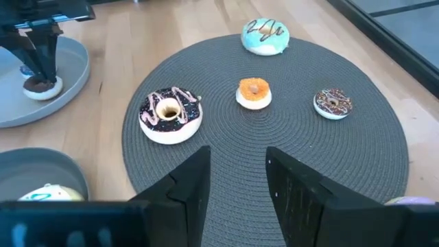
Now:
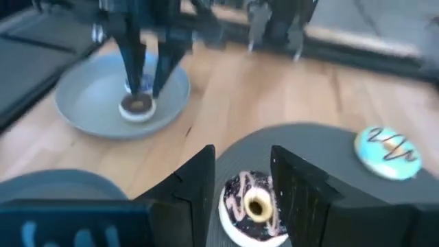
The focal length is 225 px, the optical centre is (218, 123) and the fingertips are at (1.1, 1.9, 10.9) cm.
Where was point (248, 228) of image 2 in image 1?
[163, 127]
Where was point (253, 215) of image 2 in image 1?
[166, 118]
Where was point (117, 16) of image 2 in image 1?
out of view
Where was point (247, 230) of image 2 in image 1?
[163, 128]
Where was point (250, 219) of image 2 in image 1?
[163, 120]
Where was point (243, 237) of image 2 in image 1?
[161, 134]
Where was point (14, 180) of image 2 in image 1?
out of view
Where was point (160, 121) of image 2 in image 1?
[69, 88]
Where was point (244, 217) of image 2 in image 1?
[158, 121]
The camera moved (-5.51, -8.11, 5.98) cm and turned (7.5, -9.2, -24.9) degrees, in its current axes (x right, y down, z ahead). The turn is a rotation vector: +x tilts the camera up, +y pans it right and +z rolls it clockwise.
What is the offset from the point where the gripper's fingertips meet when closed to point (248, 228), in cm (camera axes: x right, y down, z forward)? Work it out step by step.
Same point in image 1: (163, 127)
Lens distortion: small
With the camera's turn undone = (163, 127) rotated by (-7.5, 9.2, 24.9) degrees = (196, 140)
Disparity in y = 140 − 228 = -88 px
Pixels from centre = 140 − 123 = 17 px
Depth = (focal length × move down − pixels from centre × move ahead) / disparity = (225 × (-8.11) − 17 × 5.98) / (-88) = (-1824.75 − 101.66) / (-88) = -1926.41 / (-88) = 21.9 cm
Right of the camera = (x − centre x) × depth / focal length = (248 − 218) × 21.9 / 225 = 2.9 cm
Down from the camera = (y − centre y) × depth / focal length = (228 − 123) × 21.9 / 225 = 10.2 cm
From the fingertips = (right, down, depth) − fingertips = (2.9, 10.2, 21.9) − (1.1, 1.9, 10.9) = (1.8, 8.3, 11.0) cm
Would closing now pinch that exact spot? no
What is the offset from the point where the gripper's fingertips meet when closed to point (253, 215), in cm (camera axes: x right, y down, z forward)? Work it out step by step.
Same point in image 1: (166, 118)
Lens distortion: small
With the camera's turn undone = (166, 118) rotated by (-7.5, 9.2, 24.9) degrees = (202, 133)
Disparity in y = 133 − 215 = -82 px
Pixels from centre = 133 − 123 = 10 px
Depth = (focal length × move down − pixels from centre × move ahead) / disparity = (225 × (-8.11) − 10 × 5.98) / (-82) = (-1824.75 − 59.8) / (-82) = -1884.55 / (-82) = 23.0 cm
Right of the camera ≈ 3.5 cm
Down from the camera ≈ 9.5 cm
From the fingertips = (right, down, depth) − fingertips = (3.5, 9.5, 23.0) − (1.1, 1.9, 10.9) = (2.4, 7.6, 12.1) cm
Would closing now pinch that exact spot? no
